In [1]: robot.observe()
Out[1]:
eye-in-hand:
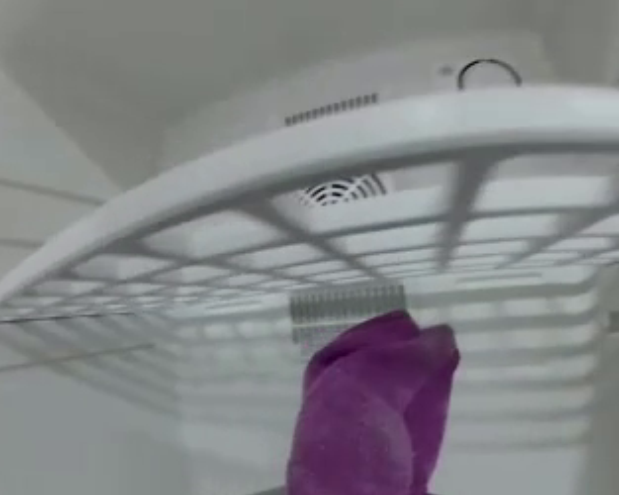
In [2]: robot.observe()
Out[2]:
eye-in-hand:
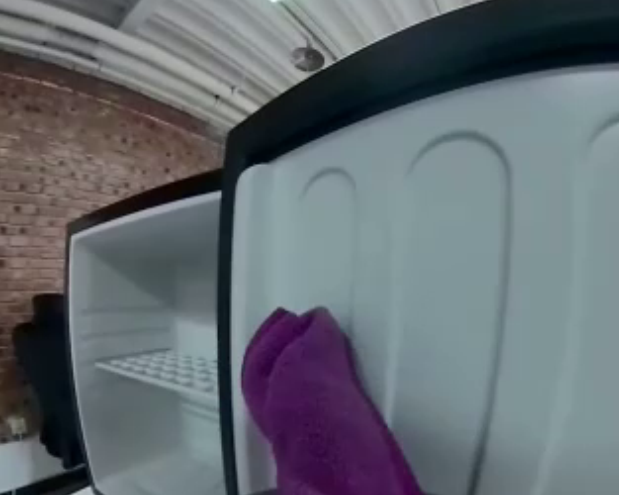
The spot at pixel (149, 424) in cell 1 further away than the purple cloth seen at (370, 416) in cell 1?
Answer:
yep
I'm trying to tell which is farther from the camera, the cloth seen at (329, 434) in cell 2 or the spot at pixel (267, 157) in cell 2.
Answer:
the spot at pixel (267, 157) in cell 2
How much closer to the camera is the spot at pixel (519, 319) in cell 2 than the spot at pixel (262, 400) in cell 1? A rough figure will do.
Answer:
157 mm
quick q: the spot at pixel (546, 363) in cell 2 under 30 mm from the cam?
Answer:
nope
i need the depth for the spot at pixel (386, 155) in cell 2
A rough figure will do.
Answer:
112 mm
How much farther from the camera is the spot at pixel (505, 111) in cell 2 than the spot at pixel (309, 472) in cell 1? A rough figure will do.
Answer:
26 mm
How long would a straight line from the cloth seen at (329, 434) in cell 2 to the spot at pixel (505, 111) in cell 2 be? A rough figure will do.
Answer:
106 mm
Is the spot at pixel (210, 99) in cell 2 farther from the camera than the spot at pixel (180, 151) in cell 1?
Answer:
yep
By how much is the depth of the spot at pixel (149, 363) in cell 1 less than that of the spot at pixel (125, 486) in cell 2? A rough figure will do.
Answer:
116 mm
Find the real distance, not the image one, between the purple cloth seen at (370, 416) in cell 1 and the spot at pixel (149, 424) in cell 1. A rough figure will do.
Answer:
247 mm
